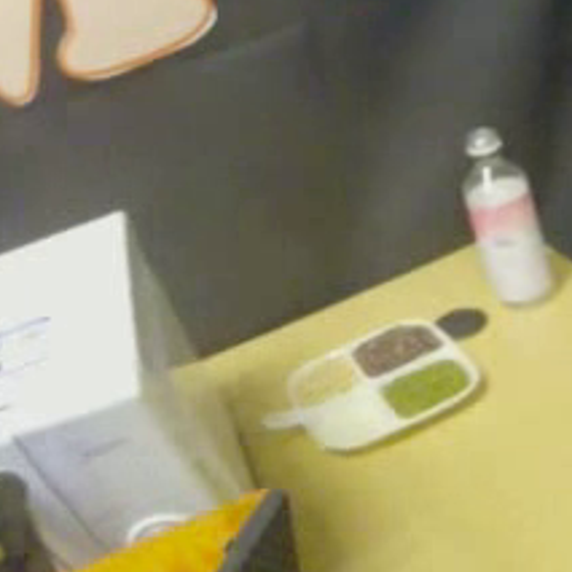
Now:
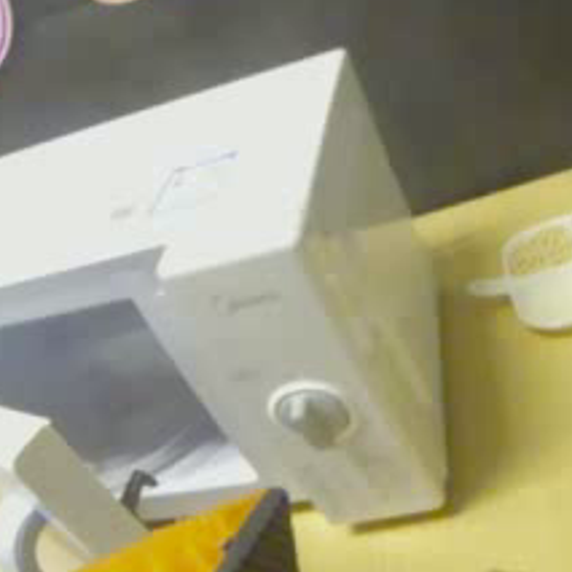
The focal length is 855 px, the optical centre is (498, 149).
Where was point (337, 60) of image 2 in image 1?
[118, 221]
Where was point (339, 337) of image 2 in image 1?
[187, 469]
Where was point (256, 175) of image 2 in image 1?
[75, 334]
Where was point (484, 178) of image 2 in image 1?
[257, 321]
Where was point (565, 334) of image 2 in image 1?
[362, 452]
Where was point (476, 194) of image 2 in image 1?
[252, 336]
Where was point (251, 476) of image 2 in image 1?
out of view
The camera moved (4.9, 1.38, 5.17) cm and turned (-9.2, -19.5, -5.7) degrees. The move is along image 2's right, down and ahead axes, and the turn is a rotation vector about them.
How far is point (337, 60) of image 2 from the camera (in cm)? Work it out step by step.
In image 1: (118, 221)
Lens distortion: too large to triangulate
Estimated depth ≈ 63.5 cm
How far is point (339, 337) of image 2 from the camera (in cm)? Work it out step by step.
In image 1: (187, 469)
Lens distortion: too large to triangulate
Estimated depth ≈ 42.6 cm
